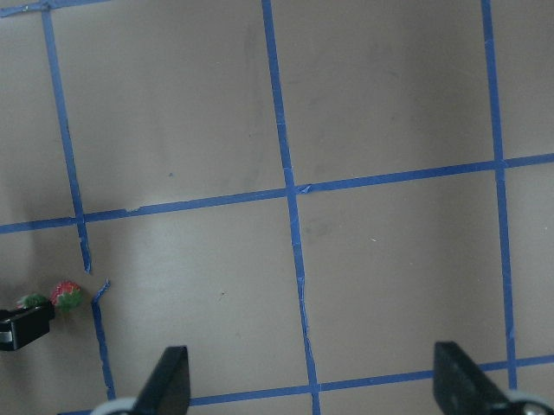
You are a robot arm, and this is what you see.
The straight-line distance between the gripper tips and the strawberry at pixel (66, 297) is 37.0 cm.
